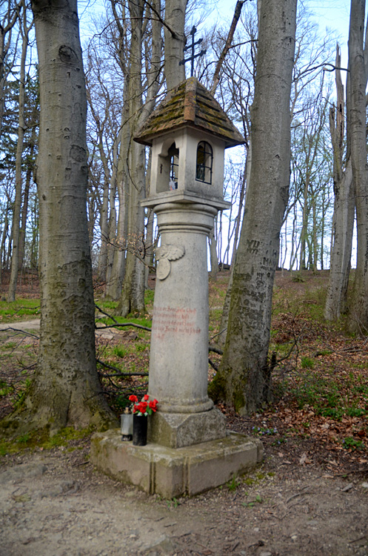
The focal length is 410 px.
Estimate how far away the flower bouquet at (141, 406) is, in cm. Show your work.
Edges: (129, 407), (157, 407)
Actual size ≈ 25.4 cm
Size in pixels = 157 - 129 = 28 px
Depth = focal length · actual size / size in pixels = 410 · 25.4 / 28 = 371.9 cm
